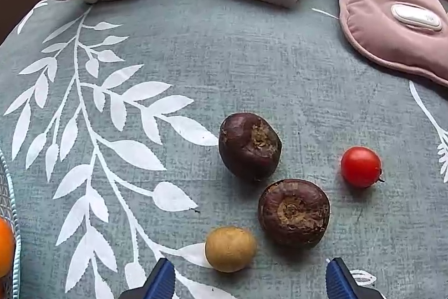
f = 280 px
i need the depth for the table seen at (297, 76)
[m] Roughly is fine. About 0.21 meters.
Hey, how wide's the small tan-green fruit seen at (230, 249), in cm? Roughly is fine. About 3 centimeters.
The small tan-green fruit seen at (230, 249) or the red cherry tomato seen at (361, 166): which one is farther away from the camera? The red cherry tomato.
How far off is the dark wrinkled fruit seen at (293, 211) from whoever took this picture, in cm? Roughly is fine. About 15 centimeters.
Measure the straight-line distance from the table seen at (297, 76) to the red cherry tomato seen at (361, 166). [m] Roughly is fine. About 0.09 meters.
